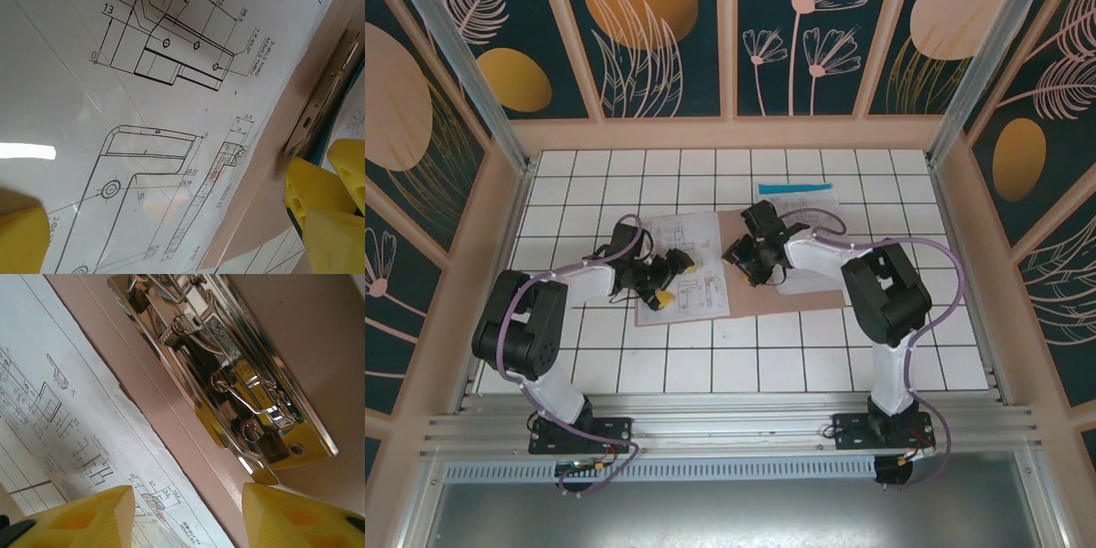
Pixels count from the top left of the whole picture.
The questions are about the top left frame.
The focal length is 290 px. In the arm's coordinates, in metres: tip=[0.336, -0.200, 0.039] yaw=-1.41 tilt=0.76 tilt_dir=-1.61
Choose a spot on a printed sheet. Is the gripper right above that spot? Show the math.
Printed sheet: pixel (71, 107)
Spot straight below the gripper: (127, 177)
Gap right in the picture ≈ -0.015 m
Gap up in the picture ≈ 0.038 m
Picture right, in the arm's axes = (cos(yaw), sin(yaw)) = (cos(-1.41), sin(-1.41)) = (0.160, -0.987)
Picture up, in the arm's axes = (-sin(yaw), cos(yaw)) = (0.987, 0.160)
Move = gap right * picture right + gap up * picture up = -0.015 * (0.160, -0.987) + 0.038 * (0.987, 0.160) = (0.035, 0.021) m
New position = tip + move = (0.336, -0.200) + (0.035, 0.021) = (0.371, -0.179) m
Distance to move = sqrt(0.035^2 + 0.021^2) = 0.041 m
Lined up (within 0.02 m)? 0.041 >= 0.02, so no
